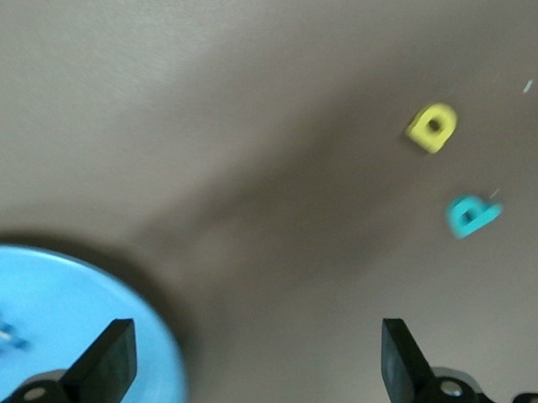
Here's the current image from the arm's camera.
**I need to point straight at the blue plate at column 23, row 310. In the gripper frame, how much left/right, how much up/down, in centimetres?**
left: 15.2; down: 3.2

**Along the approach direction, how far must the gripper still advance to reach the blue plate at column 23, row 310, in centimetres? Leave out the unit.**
8.7

